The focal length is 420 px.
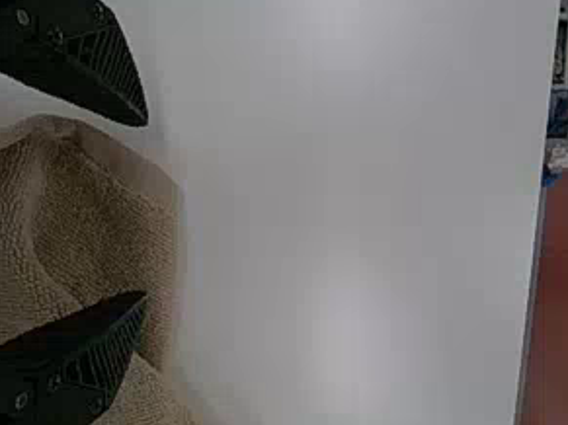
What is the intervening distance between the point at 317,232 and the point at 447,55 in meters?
0.170

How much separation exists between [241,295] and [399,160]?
0.151 meters

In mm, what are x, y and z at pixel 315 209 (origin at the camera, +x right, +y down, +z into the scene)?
(21, -2, 282)

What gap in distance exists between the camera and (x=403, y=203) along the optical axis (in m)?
0.321

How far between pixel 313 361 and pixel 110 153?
0.203 meters

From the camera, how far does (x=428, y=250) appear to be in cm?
34.8

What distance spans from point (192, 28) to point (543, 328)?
258.2 cm

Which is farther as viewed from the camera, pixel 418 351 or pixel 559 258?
pixel 559 258

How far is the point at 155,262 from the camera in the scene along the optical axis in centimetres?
22.2

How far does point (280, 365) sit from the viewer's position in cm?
29.6

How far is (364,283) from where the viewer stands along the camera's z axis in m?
0.319

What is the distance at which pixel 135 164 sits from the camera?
0.689 feet

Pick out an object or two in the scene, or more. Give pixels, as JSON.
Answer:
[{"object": "towel", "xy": [100, 219]}]

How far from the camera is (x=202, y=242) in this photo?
0.811 feet

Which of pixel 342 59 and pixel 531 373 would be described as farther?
pixel 531 373

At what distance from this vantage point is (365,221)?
1.008 ft

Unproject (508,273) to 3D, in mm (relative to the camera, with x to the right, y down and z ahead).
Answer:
(226, 62, 414)

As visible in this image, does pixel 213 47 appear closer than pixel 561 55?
Yes
